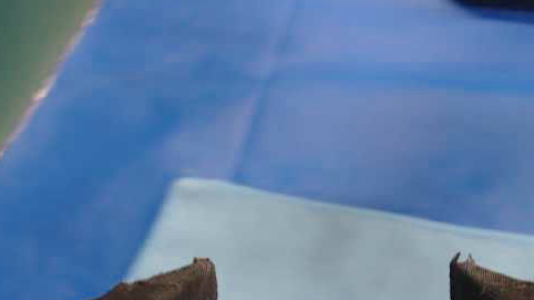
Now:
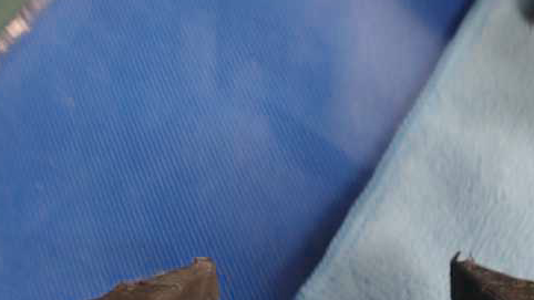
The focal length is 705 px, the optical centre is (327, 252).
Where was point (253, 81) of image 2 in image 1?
[58, 261]
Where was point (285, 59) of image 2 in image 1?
[73, 249]
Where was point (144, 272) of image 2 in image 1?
out of view
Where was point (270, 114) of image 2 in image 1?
[67, 274]
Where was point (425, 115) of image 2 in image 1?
[144, 261]
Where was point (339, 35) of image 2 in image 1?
[101, 234]
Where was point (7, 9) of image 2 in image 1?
out of view
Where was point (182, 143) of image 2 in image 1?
[23, 295]
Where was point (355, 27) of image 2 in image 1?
[108, 229]
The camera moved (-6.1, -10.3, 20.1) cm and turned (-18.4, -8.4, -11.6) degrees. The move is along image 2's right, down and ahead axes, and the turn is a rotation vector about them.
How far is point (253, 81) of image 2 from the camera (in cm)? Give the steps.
In image 1: (58, 261)
Lens distortion: small
Corrected for the turn = (58, 261) rotated by (18.4, 8.4, 11.6) degrees = (186, -13)
Disparity in y = -13 - 81 = -94 px
Pixels from centre = -13 - 252 = -265 px
Depth = (focal length × move down - pixels from centre × move ahead) / disparity = (705 × (-10.3) - (-265) × 20.1) / (-94) = (-7261.5 - (-5326.5)) / (-94) = -1935 / (-94) = 20.6 cm
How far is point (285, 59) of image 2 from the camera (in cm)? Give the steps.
In image 1: (73, 249)
Lens distortion: small
Corrected for the turn = (73, 249) rotated by (18.4, 8.4, 11.6) degrees = (202, -23)
Disparity in x = 202 - 285 = -83 px
Pixels from centre = 202 - 327 = -125 px
Depth = (focal length × move right - pixels from centre × move ahead) / disparity = (705 × (-6.1) - (-125) × 20.1) / (-83) = (-4300.5 - (-2512.5)) / (-83) = -1788 / (-83) = 21.5 cm
